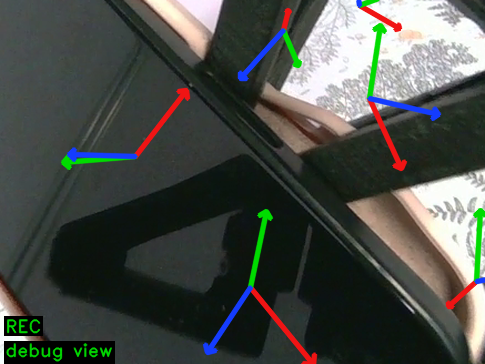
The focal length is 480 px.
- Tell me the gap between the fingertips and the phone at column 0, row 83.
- Approx. 5.9 centimetres
